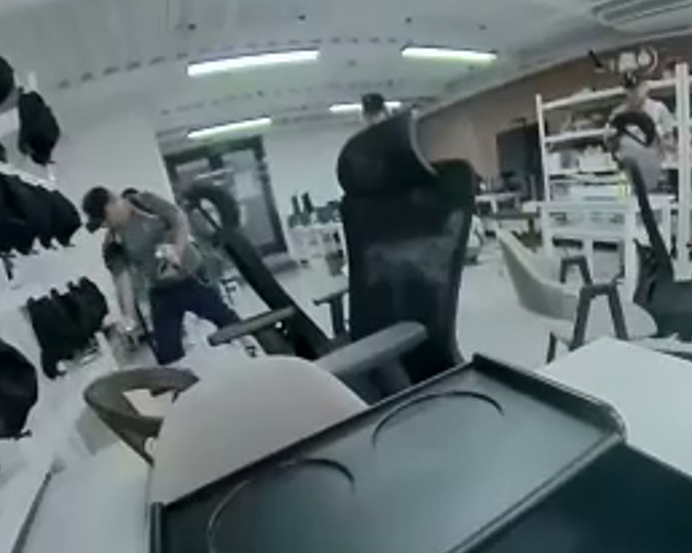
Tell me the distance between the camera and the surface at (x=387, y=170). Measure in millimetres. Leave out the unit.
987
In terms of depth, which comes first from the camera: the surface at (x=494, y=465) or the surface at (x=336, y=460)?
surface at (x=494, y=465)
Estimate depth: the surface at (x=317, y=167). Measure in millimetres. Leave out the unit.
6137
Let me know whether the surface at (x=250, y=425) is farther from the camera than 1000 mm.
No.
